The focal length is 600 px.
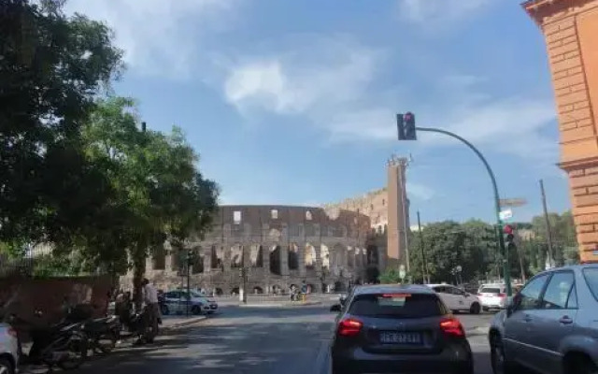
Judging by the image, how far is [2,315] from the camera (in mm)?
11250

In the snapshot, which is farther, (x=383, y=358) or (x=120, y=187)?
(x=120, y=187)

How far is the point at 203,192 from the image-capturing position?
25.5m

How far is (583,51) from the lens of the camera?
20750 mm

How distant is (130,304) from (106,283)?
513 cm

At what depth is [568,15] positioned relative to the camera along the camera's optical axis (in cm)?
2114

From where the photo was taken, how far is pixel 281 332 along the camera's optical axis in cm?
1961

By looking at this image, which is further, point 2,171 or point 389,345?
point 2,171

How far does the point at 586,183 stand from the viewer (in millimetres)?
20078

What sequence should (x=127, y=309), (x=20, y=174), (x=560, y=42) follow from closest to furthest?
(x=20, y=174), (x=127, y=309), (x=560, y=42)

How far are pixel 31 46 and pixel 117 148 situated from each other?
11.6 m

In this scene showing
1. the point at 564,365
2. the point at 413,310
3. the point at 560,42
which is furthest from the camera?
the point at 560,42

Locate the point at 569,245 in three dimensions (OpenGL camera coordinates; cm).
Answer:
(3622, -782, -7981)

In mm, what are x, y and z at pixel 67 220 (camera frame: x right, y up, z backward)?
(-4471, -641, -11523)

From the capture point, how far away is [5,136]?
33.4 ft

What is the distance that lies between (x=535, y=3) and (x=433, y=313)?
1763 cm

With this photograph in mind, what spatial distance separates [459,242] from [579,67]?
5760 cm

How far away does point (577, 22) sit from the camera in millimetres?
20969

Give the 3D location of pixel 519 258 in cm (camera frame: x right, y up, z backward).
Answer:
(2843, -923, -7700)

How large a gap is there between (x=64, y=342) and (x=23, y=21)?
21.1 feet

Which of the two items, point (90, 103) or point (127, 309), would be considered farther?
point (127, 309)

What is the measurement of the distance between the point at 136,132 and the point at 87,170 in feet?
30.3

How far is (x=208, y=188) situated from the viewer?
26109mm
